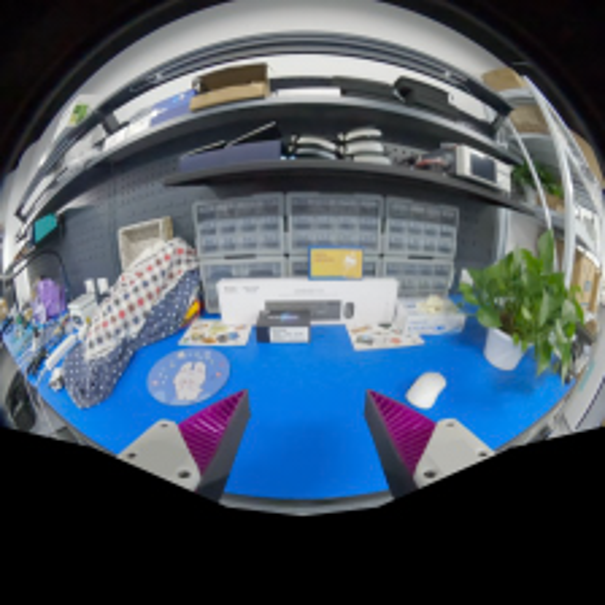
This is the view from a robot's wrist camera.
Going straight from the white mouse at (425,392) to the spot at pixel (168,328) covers 0.69 meters.
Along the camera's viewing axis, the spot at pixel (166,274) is 0.65 meters out.
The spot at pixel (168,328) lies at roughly 0.63 meters from the camera.
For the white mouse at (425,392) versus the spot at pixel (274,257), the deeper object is the spot at pixel (274,257).
